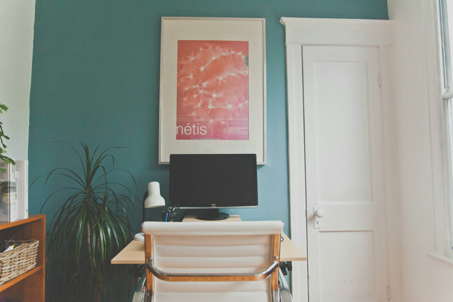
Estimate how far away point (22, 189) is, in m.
1.514
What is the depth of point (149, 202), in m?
1.607
